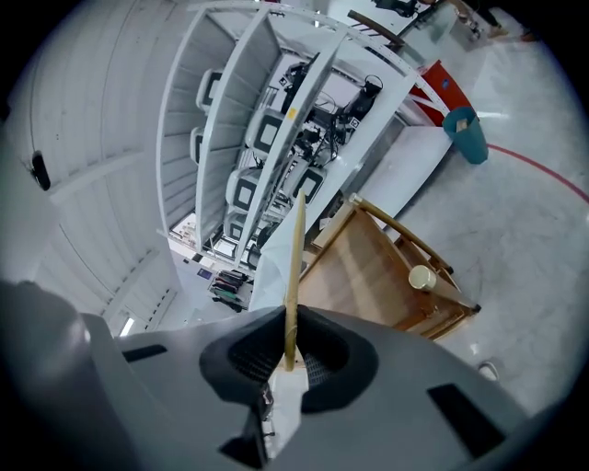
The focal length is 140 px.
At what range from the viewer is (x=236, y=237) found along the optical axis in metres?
1.403

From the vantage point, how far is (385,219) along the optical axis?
12.03 inches

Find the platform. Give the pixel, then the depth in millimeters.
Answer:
(368, 277), 233 millimeters

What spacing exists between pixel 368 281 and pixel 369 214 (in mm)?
150

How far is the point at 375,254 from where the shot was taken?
0.236 meters

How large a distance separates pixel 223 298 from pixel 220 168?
3776mm

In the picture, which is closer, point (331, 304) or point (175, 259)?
point (331, 304)

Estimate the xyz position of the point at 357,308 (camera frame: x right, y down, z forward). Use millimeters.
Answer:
(117, 125, 227)

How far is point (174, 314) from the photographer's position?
2.884 m

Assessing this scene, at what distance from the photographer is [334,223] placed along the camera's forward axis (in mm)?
934

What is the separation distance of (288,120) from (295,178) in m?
0.409

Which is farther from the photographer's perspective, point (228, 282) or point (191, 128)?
point (228, 282)

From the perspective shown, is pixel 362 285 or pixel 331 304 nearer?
pixel 362 285

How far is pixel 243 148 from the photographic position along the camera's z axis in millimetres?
1160

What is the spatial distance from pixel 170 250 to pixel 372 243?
3.522 meters

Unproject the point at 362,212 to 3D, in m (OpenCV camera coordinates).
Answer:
(0.160, -0.066, 0.302)

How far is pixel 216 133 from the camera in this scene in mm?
682

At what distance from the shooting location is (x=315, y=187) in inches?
38.29
